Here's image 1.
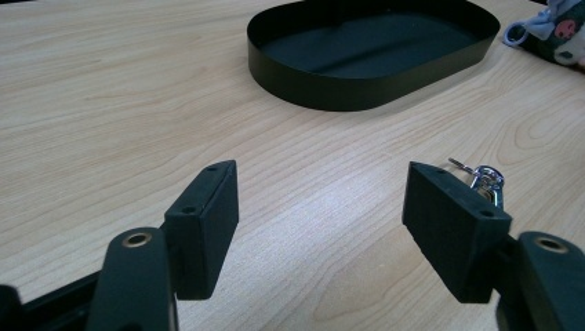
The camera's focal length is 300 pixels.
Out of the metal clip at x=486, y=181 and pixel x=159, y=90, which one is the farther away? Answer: Pixel x=159, y=90
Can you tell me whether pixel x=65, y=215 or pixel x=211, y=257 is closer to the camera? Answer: Pixel x=211, y=257
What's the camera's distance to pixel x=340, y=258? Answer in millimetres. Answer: Around 153 mm
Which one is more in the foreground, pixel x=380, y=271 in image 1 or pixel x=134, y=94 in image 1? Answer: Pixel x=380, y=271 in image 1
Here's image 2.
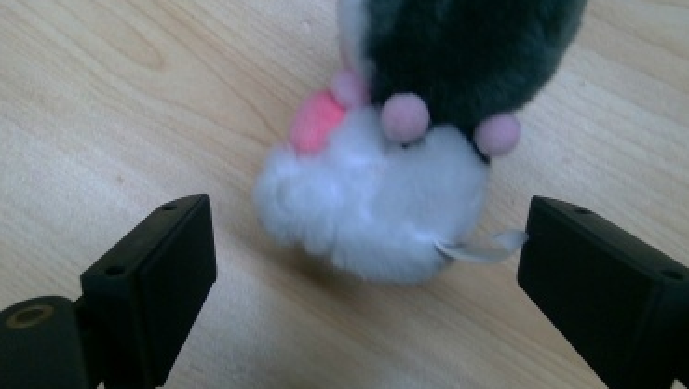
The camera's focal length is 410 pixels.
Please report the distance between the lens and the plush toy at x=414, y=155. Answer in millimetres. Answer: Around 90 mm
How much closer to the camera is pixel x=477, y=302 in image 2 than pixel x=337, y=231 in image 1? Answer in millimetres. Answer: 25 mm
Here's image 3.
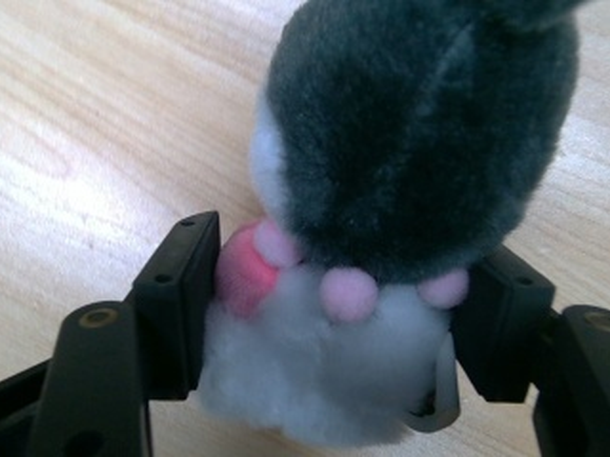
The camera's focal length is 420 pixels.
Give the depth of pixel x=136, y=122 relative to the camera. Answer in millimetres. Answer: Around 116 mm
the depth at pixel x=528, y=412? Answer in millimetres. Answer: Around 127 mm
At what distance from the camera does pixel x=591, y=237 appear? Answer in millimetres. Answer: Around 122 mm
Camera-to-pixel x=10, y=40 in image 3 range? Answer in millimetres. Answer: Around 113 mm
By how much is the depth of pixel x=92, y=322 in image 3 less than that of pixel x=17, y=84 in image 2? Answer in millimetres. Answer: 66 mm
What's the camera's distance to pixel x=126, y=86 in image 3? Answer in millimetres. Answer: Around 115 mm
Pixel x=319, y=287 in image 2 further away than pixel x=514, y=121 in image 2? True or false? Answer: True
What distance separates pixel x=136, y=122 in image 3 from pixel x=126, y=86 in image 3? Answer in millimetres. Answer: Around 10 mm
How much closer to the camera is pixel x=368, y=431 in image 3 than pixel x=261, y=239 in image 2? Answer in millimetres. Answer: 51 mm
